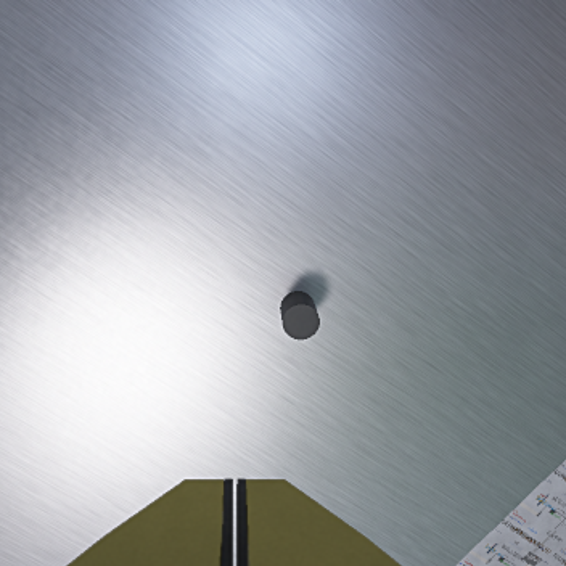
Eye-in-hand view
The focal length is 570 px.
In this image, is the cap at (299,315) less than 4 in from the tips of the fingers? Answer in JSON.
Answer:
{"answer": false}
How much approach distance remains between the fingertips and the surface at (516,364)? [inches] Answer in JSON.
Answer:
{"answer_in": 8.9}
Which direction, up or down in its own view, must the hand go to point right at the surface at (494,81)? Answer in JSON.
Answer:
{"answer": "up"}
